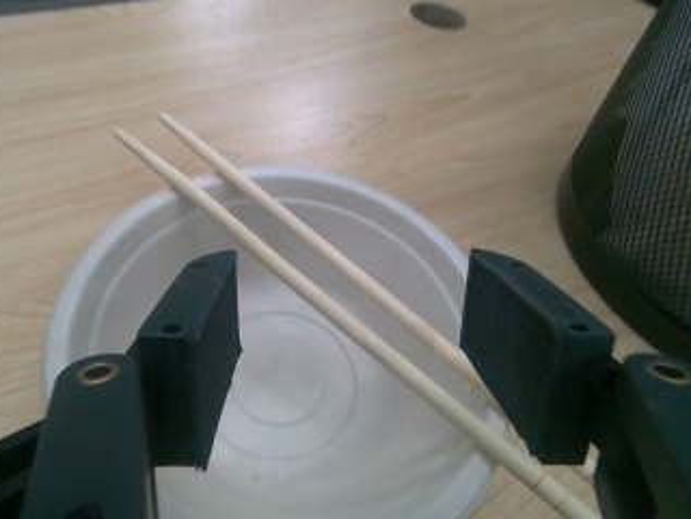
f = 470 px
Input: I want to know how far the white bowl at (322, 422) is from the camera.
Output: Approx. 6.6 inches
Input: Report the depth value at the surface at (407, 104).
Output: Approx. 12.3 inches
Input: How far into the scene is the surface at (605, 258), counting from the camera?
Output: Approx. 9.2 inches
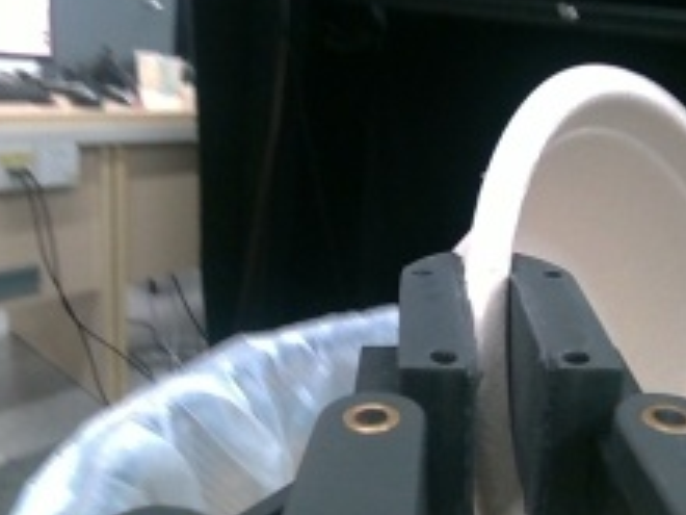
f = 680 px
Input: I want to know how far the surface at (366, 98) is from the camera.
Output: Approx. 56.4 inches
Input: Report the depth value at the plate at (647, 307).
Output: Approx. 7.7 inches
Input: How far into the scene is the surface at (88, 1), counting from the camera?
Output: Approx. 163.1 inches
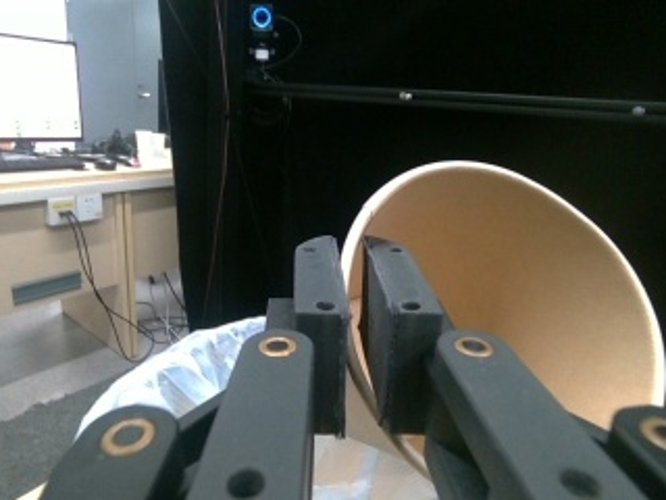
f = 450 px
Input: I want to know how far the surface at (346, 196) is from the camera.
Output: Approx. 53.5 inches
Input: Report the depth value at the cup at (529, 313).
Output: Approx. 7.1 inches
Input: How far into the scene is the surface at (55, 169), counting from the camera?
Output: Approx. 56.7 inches
